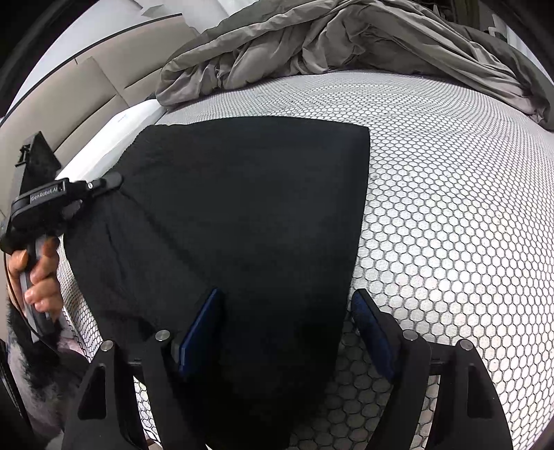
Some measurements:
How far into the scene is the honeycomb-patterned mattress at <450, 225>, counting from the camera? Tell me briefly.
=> It's roughly 13.9 centimeters from the lens.
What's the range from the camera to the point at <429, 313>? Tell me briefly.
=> Roughly 11.3 centimeters from the viewpoint.
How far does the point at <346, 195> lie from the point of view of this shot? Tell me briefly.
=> Its depth is about 18.2 centimeters.
